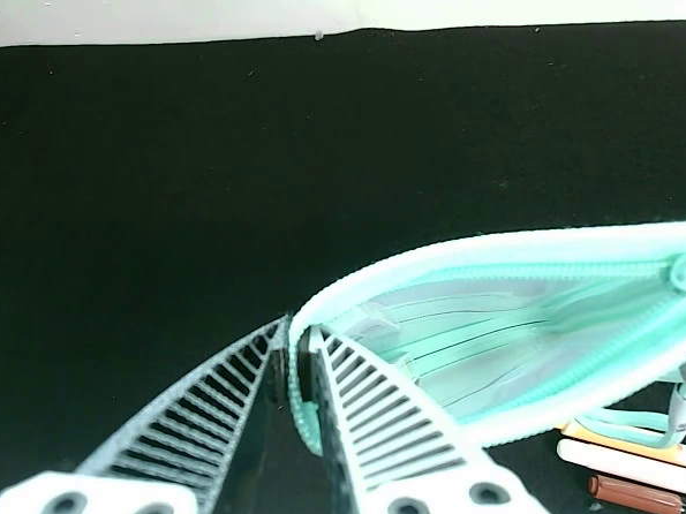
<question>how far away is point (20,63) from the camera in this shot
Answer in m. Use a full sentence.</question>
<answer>The distance from the camera to point (20,63) is 0.525 m.</answer>
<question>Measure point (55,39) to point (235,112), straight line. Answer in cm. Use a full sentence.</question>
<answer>As the crow flies, point (55,39) to point (235,112) is 24.8 cm.</answer>
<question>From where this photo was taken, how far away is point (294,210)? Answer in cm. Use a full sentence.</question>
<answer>Along the camera's viewing axis, point (294,210) is 40.0 cm out.</answer>
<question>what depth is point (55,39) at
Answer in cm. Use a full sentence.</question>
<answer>The depth of point (55,39) is 54.5 cm.</answer>
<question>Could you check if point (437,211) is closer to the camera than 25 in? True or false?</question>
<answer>true</answer>
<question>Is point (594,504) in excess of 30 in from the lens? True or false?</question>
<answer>false</answer>
